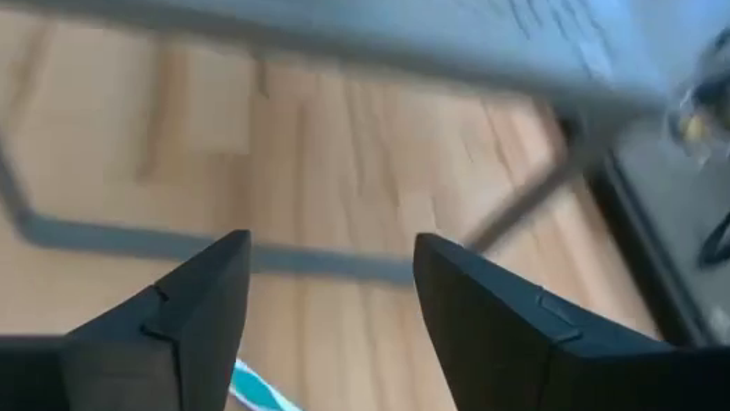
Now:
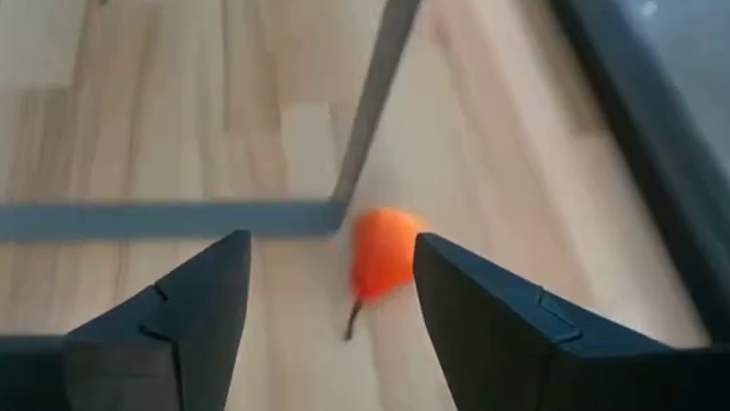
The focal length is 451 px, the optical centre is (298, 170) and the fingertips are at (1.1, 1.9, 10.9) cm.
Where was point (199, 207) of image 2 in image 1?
[349, 257]
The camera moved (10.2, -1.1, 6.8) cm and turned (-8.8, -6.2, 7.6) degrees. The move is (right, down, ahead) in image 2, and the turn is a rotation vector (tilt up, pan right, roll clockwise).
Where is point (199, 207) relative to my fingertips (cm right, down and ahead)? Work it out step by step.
Match in image 1: (349, 257)
Lens distortion: small
Corrected for the turn = (349, 257) rotated by (8.8, 6.2, -7.6) degrees = (405, 177)
Disparity in x = 405 - 199 = 206 px
Pixels from centre = 405 - 298 = 107 px
Depth = (focal length · move right - pixels from centre · move ahead) / disparity = (451 · 10.2 - 107 · 6.8) / 206 = (4600.2 - 727.6) / 206 = 3872.6 / 206 = 18.8 cm
Right of the camera = (x - centre x) · depth / focal length = (199 - 298) · 18.8 / 451 = -4.1 cm
Down from the camera = (y - centre y) · depth / focal length = (207 - 170) · 18.8 / 451 = 1.5 cm
From the fingertips = (right, down, depth) - fingertips = (-4.1, 1.5, 18.8) - (1.1, 1.9, 10.9) = (-5.2, -0.4, 7.9) cm
Between the fingers? no
